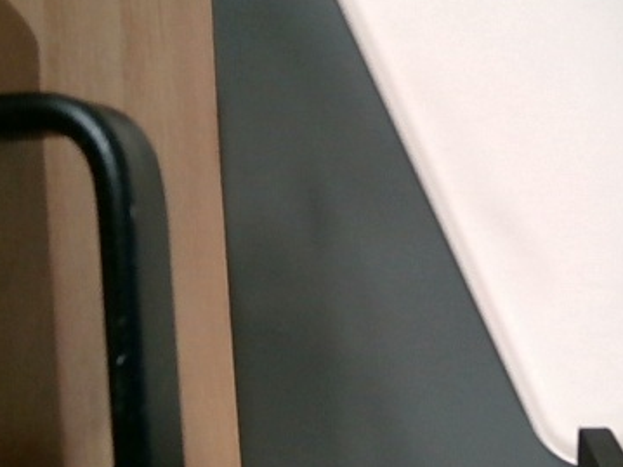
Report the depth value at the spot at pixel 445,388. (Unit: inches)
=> 15.0in
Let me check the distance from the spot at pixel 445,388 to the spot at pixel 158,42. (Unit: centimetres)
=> 24.3cm
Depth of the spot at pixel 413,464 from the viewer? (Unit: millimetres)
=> 389mm
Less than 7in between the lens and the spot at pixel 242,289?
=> no
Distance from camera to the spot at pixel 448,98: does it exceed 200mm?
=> yes
